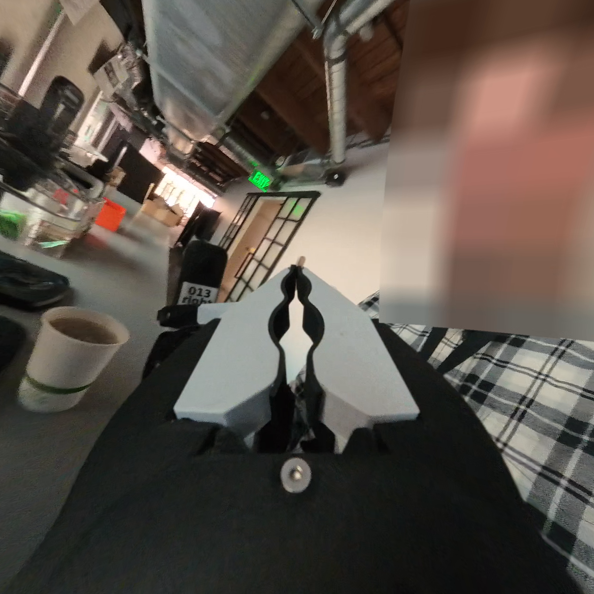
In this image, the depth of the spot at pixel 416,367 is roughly 8cm.
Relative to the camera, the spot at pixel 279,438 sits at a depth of 31cm.
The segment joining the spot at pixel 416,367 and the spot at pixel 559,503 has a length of 20cm.
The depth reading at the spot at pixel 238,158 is 462cm.
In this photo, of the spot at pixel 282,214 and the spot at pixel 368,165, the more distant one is the spot at pixel 282,214.
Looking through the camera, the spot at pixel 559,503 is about 17cm away.
